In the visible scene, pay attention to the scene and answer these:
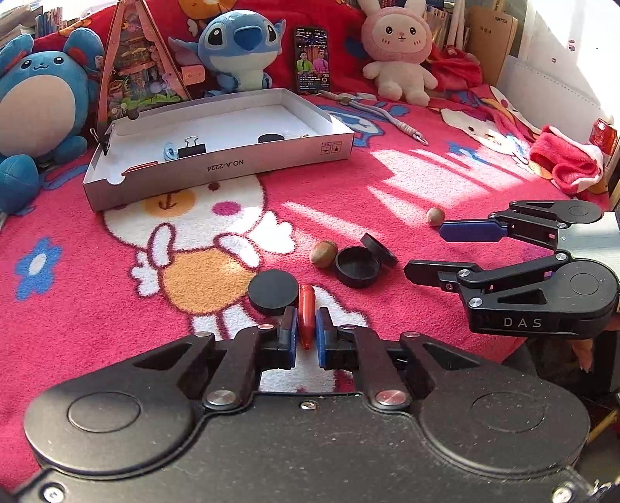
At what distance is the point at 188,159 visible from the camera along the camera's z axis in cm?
24.8

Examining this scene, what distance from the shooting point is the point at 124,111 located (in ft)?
1.183

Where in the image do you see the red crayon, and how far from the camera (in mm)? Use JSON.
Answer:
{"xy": [306, 310], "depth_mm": 152}

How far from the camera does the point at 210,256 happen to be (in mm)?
206

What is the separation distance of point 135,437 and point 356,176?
0.306m

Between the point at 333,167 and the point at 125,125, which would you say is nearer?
the point at 333,167

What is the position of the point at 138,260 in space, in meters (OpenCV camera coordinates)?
(-0.131, 0.013, 0.197)

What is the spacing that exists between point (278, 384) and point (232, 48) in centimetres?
46.2

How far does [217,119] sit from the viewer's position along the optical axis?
0.411 m

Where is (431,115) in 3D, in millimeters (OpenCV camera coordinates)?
(247, -256, 502)

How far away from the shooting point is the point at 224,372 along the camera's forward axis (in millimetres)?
71

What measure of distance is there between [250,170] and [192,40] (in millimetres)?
369

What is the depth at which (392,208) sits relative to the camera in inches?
10.70

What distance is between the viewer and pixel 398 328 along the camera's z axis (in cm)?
17.4

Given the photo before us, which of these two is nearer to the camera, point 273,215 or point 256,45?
point 273,215

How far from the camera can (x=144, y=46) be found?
0.317m

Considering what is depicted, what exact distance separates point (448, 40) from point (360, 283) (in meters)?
0.808

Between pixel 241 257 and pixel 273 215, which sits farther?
pixel 273 215
